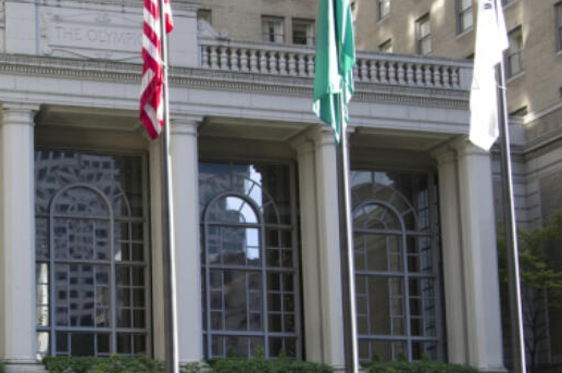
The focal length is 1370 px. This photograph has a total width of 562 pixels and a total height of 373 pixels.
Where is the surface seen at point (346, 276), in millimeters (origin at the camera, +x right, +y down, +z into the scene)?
(971, 1353, 20689)

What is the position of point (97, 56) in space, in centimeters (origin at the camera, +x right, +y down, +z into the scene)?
(-523, -372, 3904)

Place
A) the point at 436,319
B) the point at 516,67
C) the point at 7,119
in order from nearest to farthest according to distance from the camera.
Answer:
1. the point at 7,119
2. the point at 436,319
3. the point at 516,67

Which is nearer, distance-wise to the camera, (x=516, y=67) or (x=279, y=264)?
(x=279, y=264)

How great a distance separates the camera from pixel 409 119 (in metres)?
42.9

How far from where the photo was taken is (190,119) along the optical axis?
3981cm

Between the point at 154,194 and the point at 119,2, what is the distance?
5778 millimetres

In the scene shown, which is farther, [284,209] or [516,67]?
[516,67]

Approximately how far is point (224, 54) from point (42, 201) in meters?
6.95

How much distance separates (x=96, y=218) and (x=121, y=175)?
1780 millimetres

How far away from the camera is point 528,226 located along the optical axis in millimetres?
46989

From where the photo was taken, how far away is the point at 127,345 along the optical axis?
4083cm

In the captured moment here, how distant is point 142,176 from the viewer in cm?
4247

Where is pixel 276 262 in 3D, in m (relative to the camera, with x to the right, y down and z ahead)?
(-0.14, 2.42, 43.69)

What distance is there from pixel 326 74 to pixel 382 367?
18.0m

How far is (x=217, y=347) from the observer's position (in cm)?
4193

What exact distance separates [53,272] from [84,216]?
198 cm

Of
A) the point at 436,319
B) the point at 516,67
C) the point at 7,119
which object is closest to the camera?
the point at 7,119

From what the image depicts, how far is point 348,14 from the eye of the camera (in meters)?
22.5

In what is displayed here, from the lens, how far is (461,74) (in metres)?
44.6

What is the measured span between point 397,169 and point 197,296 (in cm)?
1016

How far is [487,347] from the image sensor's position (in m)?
41.9

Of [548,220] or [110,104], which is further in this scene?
[548,220]
